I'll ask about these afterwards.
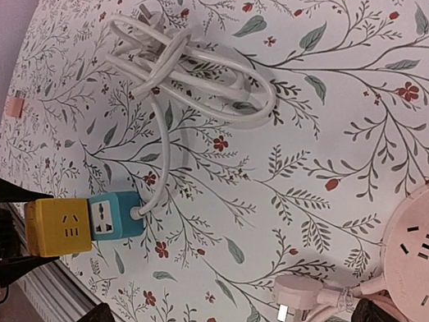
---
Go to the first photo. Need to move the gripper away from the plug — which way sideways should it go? Left
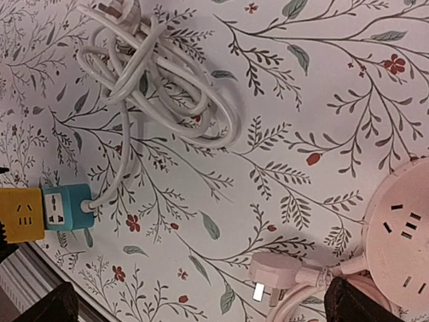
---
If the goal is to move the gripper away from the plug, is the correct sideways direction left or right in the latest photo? Right
